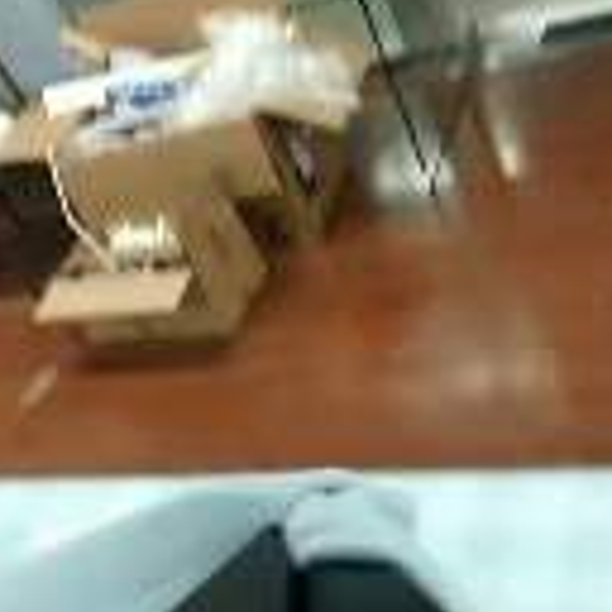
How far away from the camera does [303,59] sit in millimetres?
1634

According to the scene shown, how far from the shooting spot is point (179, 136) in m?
1.623

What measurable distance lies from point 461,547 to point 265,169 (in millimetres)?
936

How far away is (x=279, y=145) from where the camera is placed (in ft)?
5.569

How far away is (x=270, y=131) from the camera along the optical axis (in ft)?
5.423

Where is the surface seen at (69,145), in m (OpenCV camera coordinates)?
(-0.368, -0.249, 1.709)

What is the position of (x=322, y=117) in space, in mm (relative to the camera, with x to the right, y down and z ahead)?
(25, -285, 1660)

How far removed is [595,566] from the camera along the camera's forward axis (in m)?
0.752

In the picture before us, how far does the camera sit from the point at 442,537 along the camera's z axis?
0.817m

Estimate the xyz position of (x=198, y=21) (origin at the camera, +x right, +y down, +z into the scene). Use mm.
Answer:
(-171, -452, 1750)

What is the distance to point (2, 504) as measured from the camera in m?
1.035

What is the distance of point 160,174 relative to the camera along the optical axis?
66.13 inches

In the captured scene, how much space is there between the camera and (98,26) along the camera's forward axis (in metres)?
1.786
